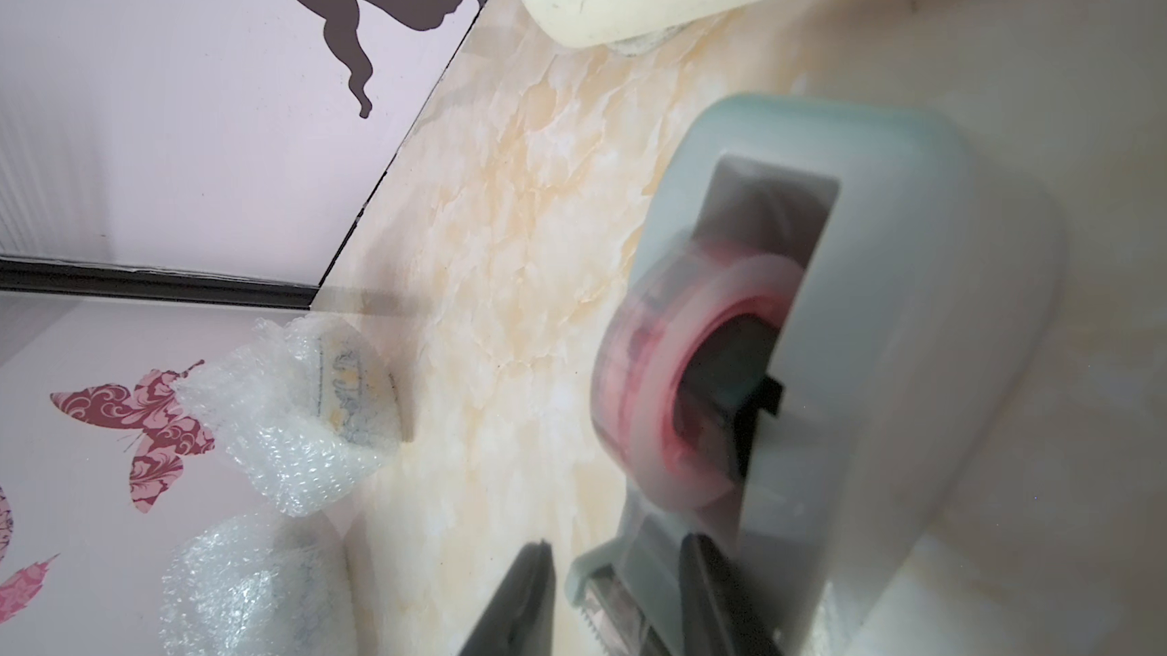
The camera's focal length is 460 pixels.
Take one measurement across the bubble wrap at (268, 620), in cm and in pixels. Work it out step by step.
True size ≈ 16.3 cm
Edges: (161, 620), (353, 620)
Size in the image = 353 - 161 = 192 px
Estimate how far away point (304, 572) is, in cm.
38.0
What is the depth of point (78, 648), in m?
0.54
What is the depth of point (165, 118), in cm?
41.3
